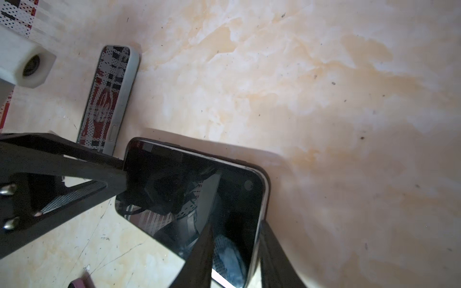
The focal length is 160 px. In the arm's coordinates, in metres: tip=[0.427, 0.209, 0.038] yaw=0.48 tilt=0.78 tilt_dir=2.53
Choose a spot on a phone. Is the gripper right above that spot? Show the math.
Phone: pixel (189, 188)
Going straight down, the gripper lands at: (239, 227)
Gap right in the image ≈ -0.042 m
Gap up in the image ≈ 0.022 m
Image right, in the arm's axes = (cos(yaw), sin(yaw)) = (cos(0.48), sin(0.48)) = (0.887, 0.462)
Image up, in the arm's axes = (-sin(yaw), cos(yaw)) = (-0.462, 0.887)
Move = gap right × image right + gap up × image up = -0.042 × (0.887, 0.462) + 0.022 × (-0.462, 0.887) = (-0.047, 0.000) m
Goal = tip + move = (0.427, 0.209) + (-0.047, 0.000) = (0.380, 0.209) m
Length of the move = √((-0.047)² + 0.000²) = 0.047 m
Lined up (within 0.02 m)? 0.047 ≥ 0.02, so no
